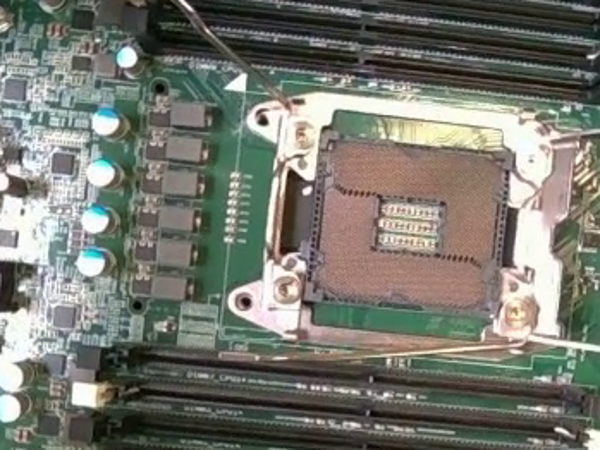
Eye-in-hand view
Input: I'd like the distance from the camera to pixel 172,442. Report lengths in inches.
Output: I'd say 8 in.
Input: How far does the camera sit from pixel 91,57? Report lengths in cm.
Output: It's 22 cm away.
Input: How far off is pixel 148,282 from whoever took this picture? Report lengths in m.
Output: That's 0.21 m.
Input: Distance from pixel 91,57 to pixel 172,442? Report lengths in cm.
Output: Best guess: 12 cm.
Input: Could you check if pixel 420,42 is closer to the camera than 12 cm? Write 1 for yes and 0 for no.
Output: 0
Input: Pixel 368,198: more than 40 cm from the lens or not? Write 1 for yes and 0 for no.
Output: 0
